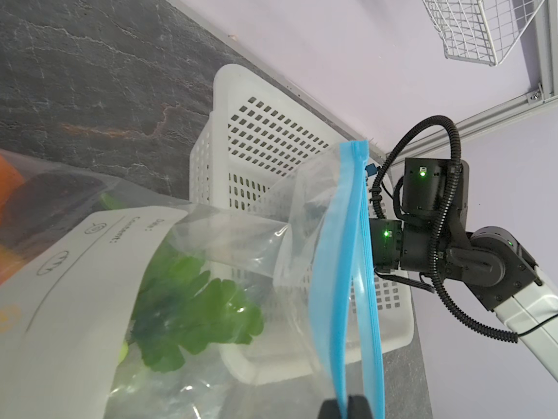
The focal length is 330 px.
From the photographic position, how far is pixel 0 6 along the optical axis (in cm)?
30.6

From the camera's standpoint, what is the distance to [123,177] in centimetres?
33.3

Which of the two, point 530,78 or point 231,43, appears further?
point 530,78

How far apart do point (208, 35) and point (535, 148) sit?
27.49 inches

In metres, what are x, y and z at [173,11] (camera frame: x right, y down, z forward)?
(-0.119, -0.218, 0.434)

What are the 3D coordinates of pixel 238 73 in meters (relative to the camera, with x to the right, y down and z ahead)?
(-0.033, -0.116, 0.323)

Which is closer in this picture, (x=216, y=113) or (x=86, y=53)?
(x=216, y=113)

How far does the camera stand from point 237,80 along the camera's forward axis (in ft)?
1.071

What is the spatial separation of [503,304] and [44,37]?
479 mm

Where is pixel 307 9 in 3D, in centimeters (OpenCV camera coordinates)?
(4.7, -26.8, 49.2)

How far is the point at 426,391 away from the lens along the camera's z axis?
67.2 cm

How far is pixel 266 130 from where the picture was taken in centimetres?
39.4

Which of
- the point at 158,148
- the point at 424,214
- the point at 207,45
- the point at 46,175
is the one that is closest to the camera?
the point at 46,175

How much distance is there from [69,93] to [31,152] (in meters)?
0.063

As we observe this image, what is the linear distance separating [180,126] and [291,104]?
12.4cm

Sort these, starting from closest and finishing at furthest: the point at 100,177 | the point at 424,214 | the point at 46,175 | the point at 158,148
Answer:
the point at 46,175, the point at 100,177, the point at 424,214, the point at 158,148

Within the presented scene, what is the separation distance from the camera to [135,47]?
38.4cm

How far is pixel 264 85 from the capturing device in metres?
0.349

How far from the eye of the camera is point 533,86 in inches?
25.72

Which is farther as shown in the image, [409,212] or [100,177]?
[409,212]

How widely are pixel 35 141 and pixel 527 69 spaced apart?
0.790 metres

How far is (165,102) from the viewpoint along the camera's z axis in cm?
38.9

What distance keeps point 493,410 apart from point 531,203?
0.440 m
